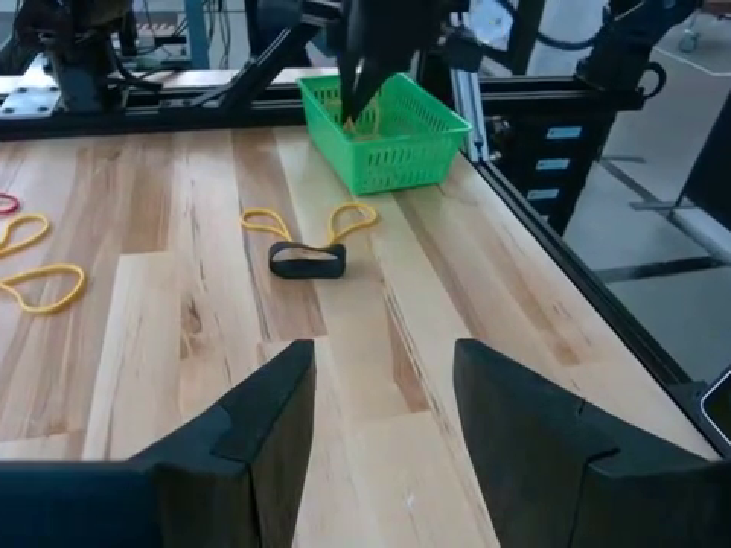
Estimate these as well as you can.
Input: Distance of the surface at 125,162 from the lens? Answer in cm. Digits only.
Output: 44.6
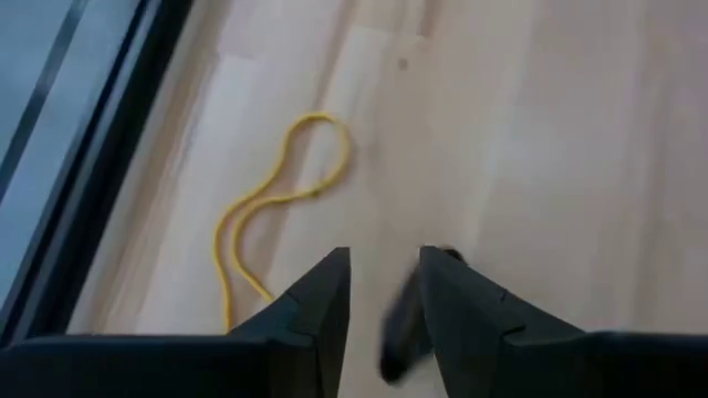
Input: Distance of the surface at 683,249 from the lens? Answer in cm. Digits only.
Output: 14.2
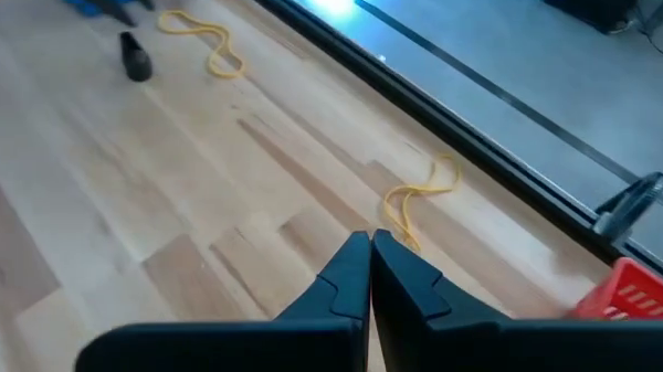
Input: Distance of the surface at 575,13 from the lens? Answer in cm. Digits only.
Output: 221.1
